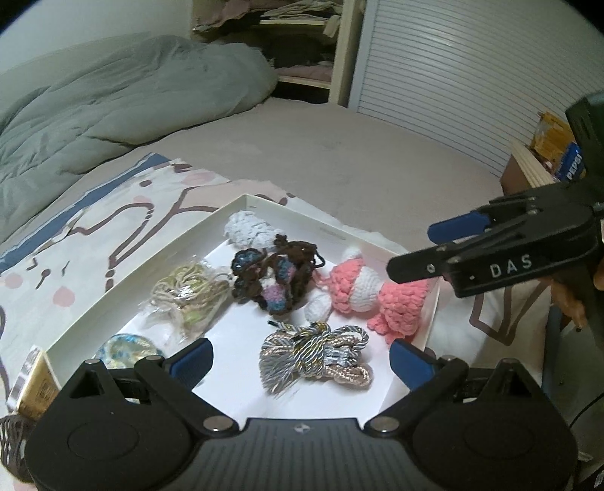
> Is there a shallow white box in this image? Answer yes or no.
yes
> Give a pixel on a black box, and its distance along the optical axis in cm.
no black box in this image
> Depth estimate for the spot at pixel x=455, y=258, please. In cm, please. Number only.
12.0
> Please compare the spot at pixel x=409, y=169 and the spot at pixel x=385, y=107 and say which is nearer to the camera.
spot at pixel x=409, y=169
